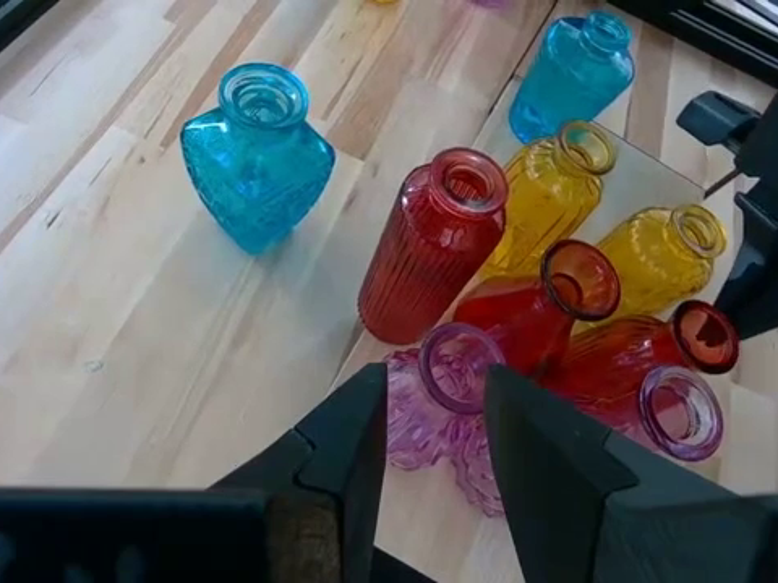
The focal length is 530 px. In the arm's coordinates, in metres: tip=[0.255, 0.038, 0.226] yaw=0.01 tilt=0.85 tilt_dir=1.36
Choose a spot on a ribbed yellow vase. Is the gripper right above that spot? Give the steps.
Ribbed yellow vase: pixel (556, 169)
Spot straight below the gripper: (318, 503)
Offset right in the image ≈ 0.105 m
Offset up in the image ≈ 0.162 m
Image right, in the arm's axes = (cos(yaw), sin(yaw)) = (cos(0.01), sin(0.01)) = (1.000, 0.010)
Image up, in the arm's axes = (-sin(yaw), cos(yaw)) = (-0.010, 1.000)
Move = offset right × image right + offset up × image up = 0.105 × (1.000, 0.010) + 0.162 × (-0.010, 1.000) = (0.103, 0.163) m
New position = tip + move = (0.255, 0.038) + (0.103, 0.163) = (0.358, 0.201) m
Distance to move = √(0.103² + 0.163²) = 0.193 m
Lined up (within 0.02 m)? 0.193 ≥ 0.02, so no
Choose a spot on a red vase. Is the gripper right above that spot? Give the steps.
Red vase: pixel (524, 308)
Spot straight below the gripper: (318, 503)
Offset right in the image ≈ 0.089 m
Offset up in the image ≈ 0.087 m
Image right, in the arm's axes = (cos(yaw), sin(yaw)) = (cos(0.01), sin(0.01)) = (1.000, 0.010)
Image up, in the arm's axes = (-sin(yaw), cos(yaw)) = (-0.010, 1.000)
Move = offset right × image right + offset up × image up = 0.089 × (1.000, 0.010) + 0.087 × (-0.010, 1.000) = (0.088, 0.088) m
New position = tip + move = (0.255, 0.038) + (0.088, 0.088) = (0.343, 0.126) m
Distance to move = √(0.088² + 0.088²) = 0.124 m
Lined up (within 0.02 m)? 0.124 ≥ 0.02, so no
